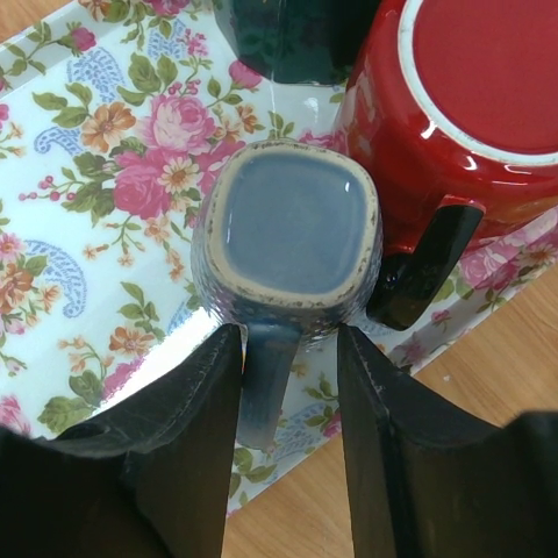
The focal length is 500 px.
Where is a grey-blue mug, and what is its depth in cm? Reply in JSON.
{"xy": [286, 235], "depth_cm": 12.5}
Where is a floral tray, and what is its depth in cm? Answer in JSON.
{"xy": [2, 305], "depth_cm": 20.7}
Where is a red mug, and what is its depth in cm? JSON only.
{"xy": [492, 111], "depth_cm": 13.5}
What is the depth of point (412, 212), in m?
0.163
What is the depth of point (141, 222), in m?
0.214
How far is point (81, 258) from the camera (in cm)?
21.1
